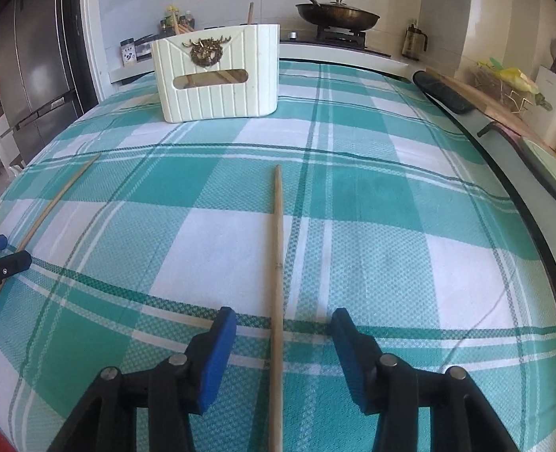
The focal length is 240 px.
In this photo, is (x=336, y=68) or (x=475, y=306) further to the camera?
(x=336, y=68)

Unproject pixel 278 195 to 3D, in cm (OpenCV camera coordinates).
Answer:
(0.0, -2.4, 18.7)

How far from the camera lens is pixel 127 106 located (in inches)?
15.68

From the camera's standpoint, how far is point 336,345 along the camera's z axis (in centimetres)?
10.0

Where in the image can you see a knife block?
(555, 101)

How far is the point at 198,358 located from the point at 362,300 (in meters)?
0.095

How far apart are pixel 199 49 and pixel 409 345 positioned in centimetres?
33.9

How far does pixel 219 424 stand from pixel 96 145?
1.259 ft

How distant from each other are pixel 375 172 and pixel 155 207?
0.197 metres

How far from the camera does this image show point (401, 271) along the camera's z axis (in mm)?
142

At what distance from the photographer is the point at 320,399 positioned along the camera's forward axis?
93mm

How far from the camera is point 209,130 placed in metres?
0.273

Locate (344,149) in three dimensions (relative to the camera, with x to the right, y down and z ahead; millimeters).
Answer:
(70, -82, 242)

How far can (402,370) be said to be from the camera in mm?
63

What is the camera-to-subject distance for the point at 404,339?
111 millimetres

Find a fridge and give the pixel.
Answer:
(37,61)

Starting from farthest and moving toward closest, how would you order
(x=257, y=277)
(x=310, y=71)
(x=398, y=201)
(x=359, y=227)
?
(x=310, y=71) → (x=398, y=201) → (x=359, y=227) → (x=257, y=277)

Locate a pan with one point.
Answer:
[337, 14]

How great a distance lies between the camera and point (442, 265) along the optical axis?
0.472ft

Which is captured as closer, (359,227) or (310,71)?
(359,227)
